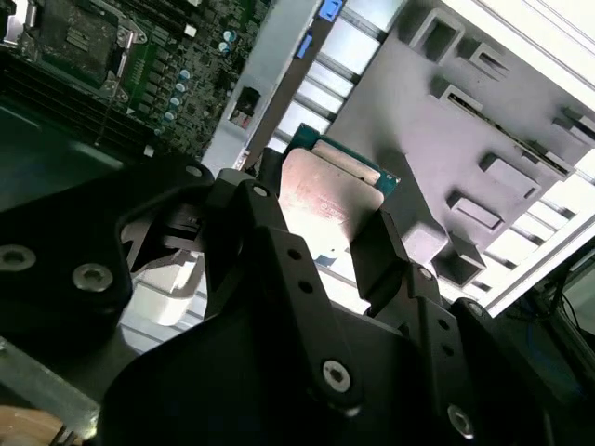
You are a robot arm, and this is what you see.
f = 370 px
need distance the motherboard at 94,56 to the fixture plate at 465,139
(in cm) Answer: 33.8
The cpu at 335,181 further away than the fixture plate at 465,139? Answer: no
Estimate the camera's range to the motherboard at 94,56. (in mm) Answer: 311
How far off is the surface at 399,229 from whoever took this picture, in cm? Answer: 24.8
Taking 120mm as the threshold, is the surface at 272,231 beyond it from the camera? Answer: no
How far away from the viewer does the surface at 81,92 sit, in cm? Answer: 32.9
